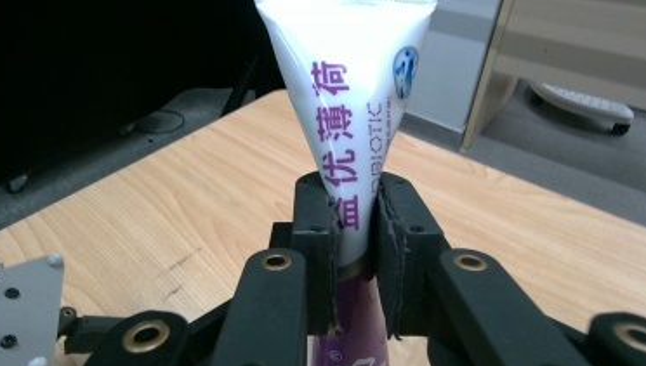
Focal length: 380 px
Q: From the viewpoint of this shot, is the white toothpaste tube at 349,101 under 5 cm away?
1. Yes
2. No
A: 2
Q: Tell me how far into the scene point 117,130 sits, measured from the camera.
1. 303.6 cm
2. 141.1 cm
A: 2
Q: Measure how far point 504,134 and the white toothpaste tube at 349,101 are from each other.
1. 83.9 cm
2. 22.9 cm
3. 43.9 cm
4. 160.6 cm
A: 4
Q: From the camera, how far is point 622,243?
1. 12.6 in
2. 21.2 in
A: 1
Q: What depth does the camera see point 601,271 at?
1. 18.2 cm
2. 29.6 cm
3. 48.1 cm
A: 2
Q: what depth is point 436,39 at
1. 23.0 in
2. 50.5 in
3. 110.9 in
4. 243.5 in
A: 2
